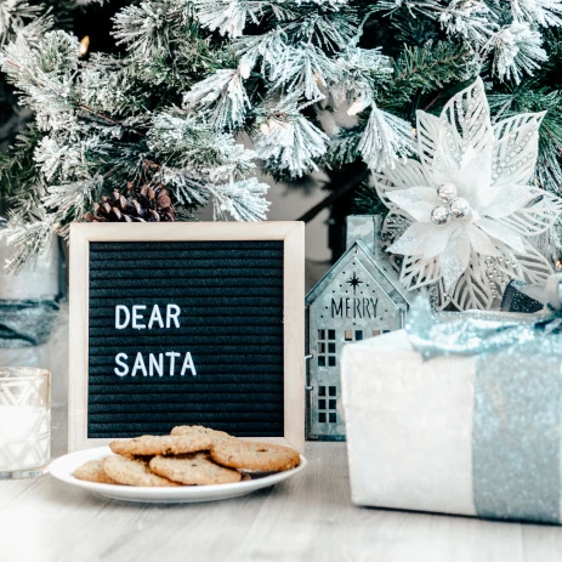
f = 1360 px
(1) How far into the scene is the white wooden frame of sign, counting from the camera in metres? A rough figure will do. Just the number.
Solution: 1.5
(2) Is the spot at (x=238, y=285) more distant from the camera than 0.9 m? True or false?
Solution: True.
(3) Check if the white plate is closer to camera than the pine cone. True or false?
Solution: True.
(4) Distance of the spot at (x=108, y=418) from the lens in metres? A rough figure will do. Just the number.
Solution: 1.5
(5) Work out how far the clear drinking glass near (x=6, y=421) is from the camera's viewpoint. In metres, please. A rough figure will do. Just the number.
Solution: 1.4
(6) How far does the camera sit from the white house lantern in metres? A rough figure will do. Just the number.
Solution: 1.6
